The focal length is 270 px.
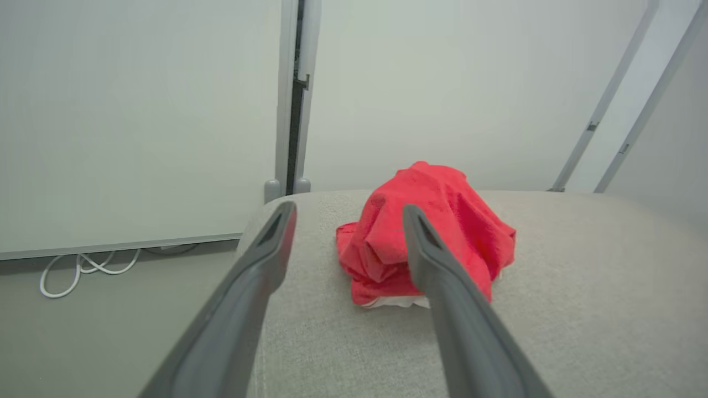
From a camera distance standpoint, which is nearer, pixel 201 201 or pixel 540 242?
pixel 540 242

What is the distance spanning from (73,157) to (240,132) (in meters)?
0.324

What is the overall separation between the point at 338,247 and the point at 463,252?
129 mm

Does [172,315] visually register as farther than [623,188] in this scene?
No

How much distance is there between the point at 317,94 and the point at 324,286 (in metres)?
0.485

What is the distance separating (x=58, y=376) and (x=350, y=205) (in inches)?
23.75

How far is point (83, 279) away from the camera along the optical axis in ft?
2.028

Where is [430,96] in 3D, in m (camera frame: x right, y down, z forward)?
(0.211, -0.271, 0.718)

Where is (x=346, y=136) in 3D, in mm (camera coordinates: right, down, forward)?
(-13, -160, 702)

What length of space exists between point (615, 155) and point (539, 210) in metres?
0.817

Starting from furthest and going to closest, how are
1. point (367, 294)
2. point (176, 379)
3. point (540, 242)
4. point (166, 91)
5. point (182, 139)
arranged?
point (182, 139) → point (166, 91) → point (540, 242) → point (367, 294) → point (176, 379)

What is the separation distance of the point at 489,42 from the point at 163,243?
38.58 inches

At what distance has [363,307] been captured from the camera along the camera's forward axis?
0.247 meters

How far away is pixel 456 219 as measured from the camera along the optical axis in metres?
0.211

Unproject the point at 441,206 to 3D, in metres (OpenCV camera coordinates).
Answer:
(0.070, 0.007, 0.209)

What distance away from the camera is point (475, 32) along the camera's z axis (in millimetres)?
661

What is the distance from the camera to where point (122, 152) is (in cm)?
54.2

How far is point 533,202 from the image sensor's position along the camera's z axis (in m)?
0.520

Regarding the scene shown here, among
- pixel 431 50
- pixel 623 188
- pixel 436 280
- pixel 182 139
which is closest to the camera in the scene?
pixel 436 280

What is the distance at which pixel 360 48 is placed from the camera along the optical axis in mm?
600

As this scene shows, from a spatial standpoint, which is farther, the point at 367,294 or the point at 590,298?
the point at 590,298

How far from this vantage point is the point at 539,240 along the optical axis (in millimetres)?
383

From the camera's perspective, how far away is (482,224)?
21.1 cm
